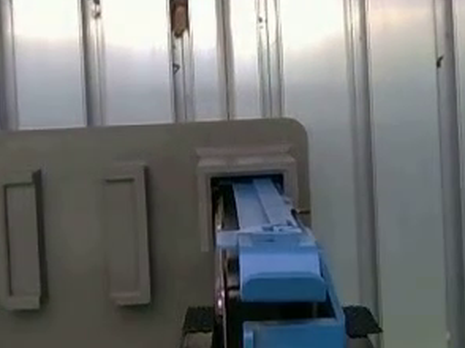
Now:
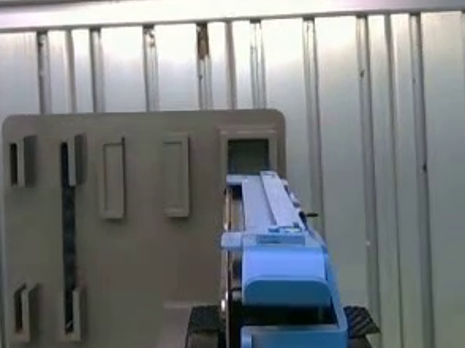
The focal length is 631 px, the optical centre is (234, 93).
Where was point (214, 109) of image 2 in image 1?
[195, 122]
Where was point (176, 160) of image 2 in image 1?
[133, 208]
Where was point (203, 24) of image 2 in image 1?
out of view
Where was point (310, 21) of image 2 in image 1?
out of view
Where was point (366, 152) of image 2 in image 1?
[447, 191]
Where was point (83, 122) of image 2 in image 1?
out of view
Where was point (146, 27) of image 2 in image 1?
out of view
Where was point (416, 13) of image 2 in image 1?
out of view
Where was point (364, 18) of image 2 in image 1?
out of view
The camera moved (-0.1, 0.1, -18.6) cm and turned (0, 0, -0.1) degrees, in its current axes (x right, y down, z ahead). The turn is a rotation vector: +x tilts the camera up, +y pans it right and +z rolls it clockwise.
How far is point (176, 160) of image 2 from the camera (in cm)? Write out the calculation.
Same point in image 1: (133, 208)
Lens distortion: small
With the camera's turn undone = (133, 208) rotated by (0, 0, 0.1) degrees = (133, 208)
Disparity in y = 208 - 160 = 48 px
Pixels from centre = 208 - 93 = 115 px
Depth = (focal length * move down - pixels from centre * move ahead) / disparity = (631 * 0.1 - 115 * (-18.6)) / 48 = (63.1 - (-2139)) / 48 = 2202.1 / 48 = 45.9 cm
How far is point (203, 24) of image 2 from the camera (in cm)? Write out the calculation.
Same point in image 1: out of view, so can't triangulate
Estimated depth ~ 47.2 cm
